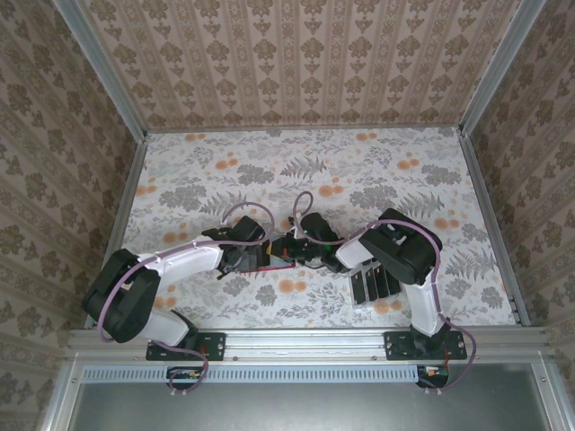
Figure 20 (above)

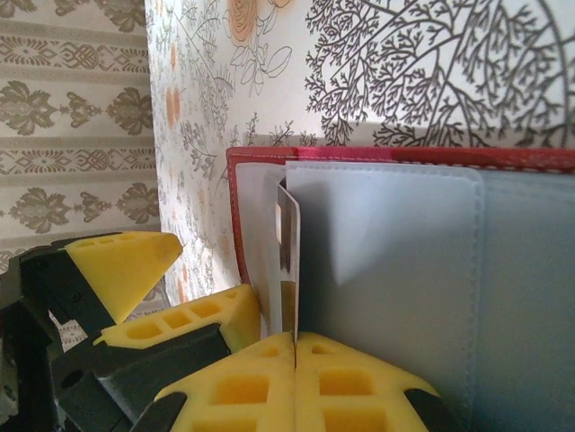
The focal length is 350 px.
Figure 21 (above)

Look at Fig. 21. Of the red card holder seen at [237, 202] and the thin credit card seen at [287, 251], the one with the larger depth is the red card holder.
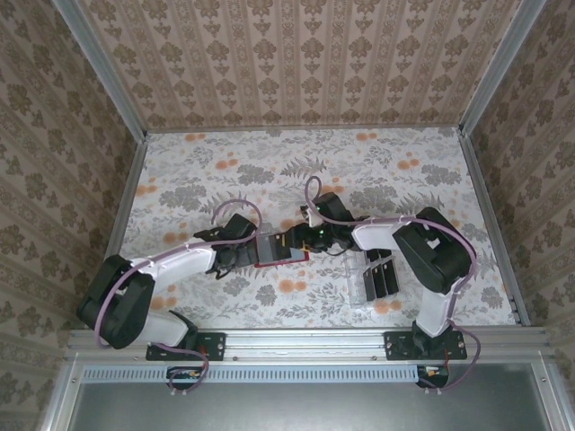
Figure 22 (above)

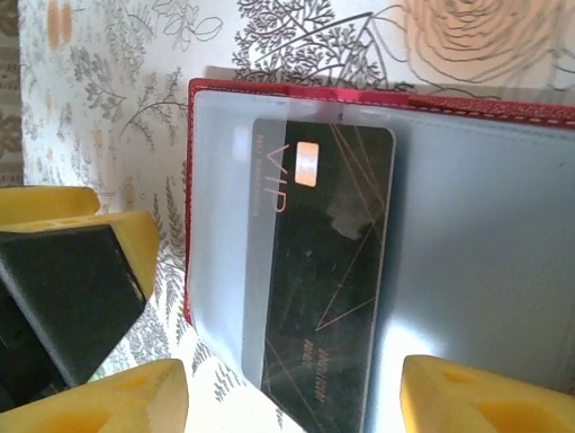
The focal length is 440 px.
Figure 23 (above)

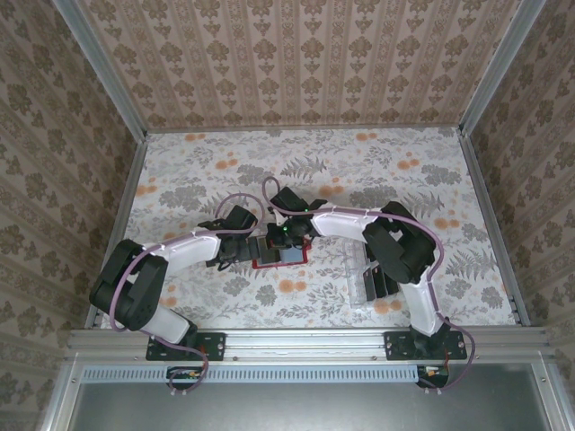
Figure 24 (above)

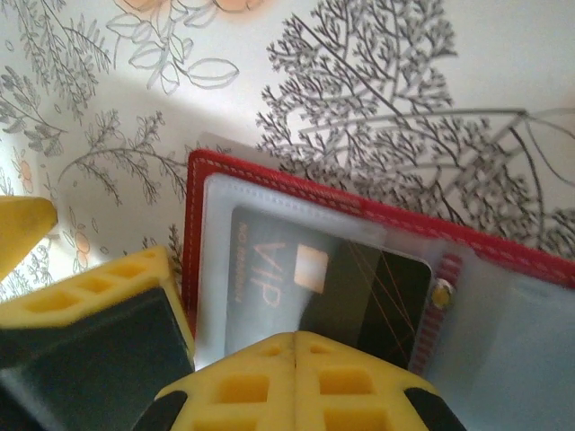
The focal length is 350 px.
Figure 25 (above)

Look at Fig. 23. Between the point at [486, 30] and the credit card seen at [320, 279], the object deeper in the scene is the credit card seen at [320, 279].
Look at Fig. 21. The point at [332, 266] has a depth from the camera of 9.4 centimeters.
